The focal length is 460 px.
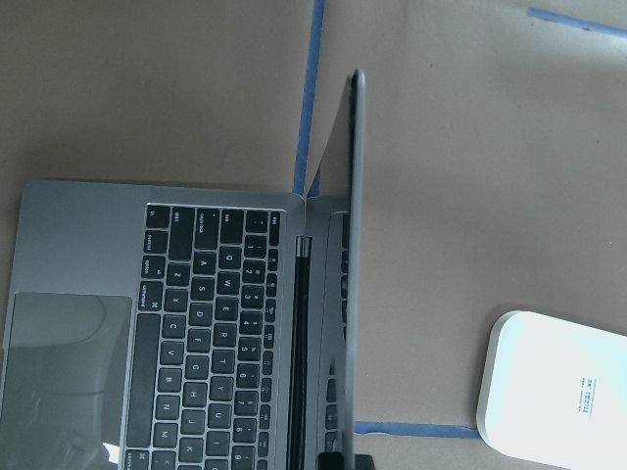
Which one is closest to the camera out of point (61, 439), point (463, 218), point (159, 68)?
point (61, 439)

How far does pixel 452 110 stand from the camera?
416 mm

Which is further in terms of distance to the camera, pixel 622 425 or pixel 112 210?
pixel 622 425

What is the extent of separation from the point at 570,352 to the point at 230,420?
11.42 inches

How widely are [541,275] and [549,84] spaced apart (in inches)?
7.29

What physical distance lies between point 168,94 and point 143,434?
0.863 ft

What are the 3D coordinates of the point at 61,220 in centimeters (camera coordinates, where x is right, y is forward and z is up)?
(-18.9, 34.1, 1.3)

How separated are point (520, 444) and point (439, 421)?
0.069m

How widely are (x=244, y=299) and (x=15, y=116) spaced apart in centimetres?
22.5

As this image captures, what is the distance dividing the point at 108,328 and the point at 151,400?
0.204 feet

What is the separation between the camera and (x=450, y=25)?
42.7 centimetres

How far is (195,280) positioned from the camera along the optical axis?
13.80 inches

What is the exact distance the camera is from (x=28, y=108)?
350 millimetres

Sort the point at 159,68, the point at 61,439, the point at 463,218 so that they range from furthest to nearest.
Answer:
1. the point at 463,218
2. the point at 159,68
3. the point at 61,439

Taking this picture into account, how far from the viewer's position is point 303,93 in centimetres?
39.2

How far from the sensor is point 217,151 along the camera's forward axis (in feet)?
1.221

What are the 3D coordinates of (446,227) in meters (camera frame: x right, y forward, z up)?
(0.116, 0.400, 0.009)

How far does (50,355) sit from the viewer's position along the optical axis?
0.328m

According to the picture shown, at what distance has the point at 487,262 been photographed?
403mm

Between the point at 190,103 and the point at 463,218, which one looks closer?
the point at 190,103

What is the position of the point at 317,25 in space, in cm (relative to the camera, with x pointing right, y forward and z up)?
(0.3, 40.3, 18.7)

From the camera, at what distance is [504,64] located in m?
0.432

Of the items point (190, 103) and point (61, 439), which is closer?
point (61, 439)
